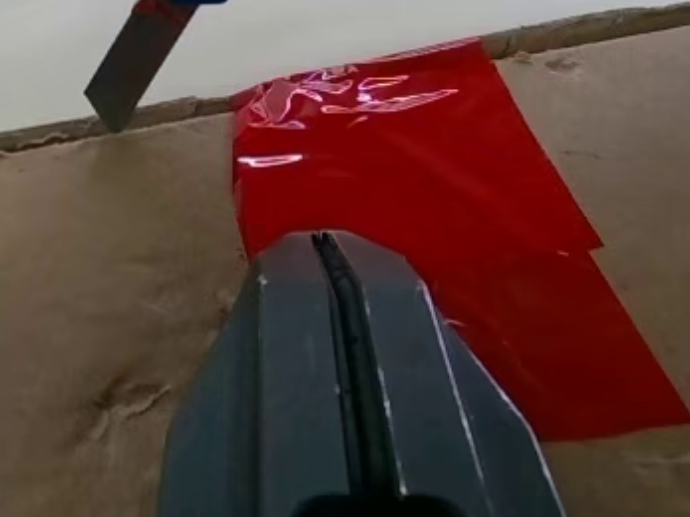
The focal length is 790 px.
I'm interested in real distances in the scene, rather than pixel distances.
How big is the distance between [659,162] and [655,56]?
0.025 meters

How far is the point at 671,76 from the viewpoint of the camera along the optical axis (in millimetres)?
133

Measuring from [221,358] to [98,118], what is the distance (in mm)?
70

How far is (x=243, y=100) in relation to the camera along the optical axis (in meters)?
0.130

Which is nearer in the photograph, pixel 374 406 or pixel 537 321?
pixel 374 406

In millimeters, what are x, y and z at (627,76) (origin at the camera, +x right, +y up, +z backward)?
(47, 31, -133)

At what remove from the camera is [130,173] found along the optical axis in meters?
0.119

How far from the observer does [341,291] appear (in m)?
0.075

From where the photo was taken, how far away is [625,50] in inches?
5.39

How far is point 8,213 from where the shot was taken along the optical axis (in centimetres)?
11.6

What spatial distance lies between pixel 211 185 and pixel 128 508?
0.164 ft

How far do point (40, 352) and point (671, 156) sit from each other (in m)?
0.096

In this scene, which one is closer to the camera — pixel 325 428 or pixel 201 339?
pixel 325 428

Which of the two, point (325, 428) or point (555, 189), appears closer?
point (325, 428)

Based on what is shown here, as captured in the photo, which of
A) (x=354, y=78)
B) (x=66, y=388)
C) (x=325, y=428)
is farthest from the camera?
(x=354, y=78)

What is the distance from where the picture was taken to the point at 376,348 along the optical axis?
0.220 ft

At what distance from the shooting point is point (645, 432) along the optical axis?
9.2 cm

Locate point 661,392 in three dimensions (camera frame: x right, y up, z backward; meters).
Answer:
(0.036, -0.015, -0.095)

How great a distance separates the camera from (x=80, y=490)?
8.7 centimetres

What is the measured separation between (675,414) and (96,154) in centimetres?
9.0

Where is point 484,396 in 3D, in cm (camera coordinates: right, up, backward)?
(1.2, -1.2, -6.9)

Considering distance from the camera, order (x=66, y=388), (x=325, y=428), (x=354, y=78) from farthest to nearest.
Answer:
(x=354, y=78) > (x=66, y=388) > (x=325, y=428)

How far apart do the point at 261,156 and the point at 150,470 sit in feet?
0.172
